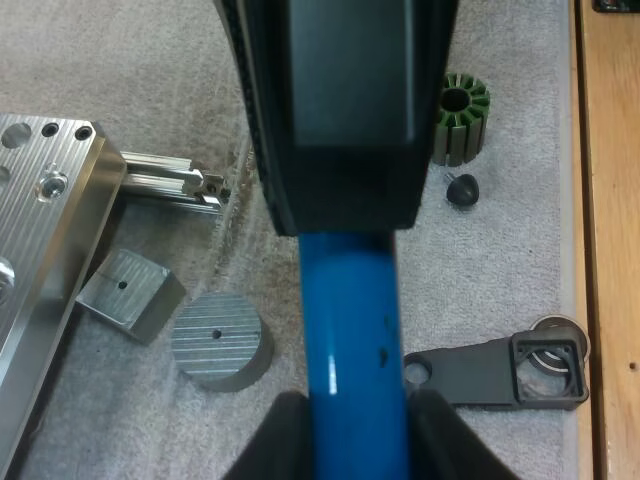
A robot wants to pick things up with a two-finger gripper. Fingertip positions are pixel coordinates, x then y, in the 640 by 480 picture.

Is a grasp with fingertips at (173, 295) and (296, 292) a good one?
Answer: No

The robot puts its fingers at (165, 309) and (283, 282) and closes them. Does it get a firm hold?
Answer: No

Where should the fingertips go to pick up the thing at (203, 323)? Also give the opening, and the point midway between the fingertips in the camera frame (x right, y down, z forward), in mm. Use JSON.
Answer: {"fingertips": [[178, 394], [274, 303]], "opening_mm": 71, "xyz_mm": [-58, 54, 340]}

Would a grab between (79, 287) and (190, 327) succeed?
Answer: No

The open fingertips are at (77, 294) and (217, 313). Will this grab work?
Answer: No

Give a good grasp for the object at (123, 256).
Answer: [[113, 349], [163, 255]]

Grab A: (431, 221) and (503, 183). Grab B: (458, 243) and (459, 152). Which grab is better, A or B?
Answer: A

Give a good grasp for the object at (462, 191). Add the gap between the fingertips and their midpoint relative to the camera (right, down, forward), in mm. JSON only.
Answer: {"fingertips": [[429, 193], [495, 201]], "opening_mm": 39, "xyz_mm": [78, -32, 367]}

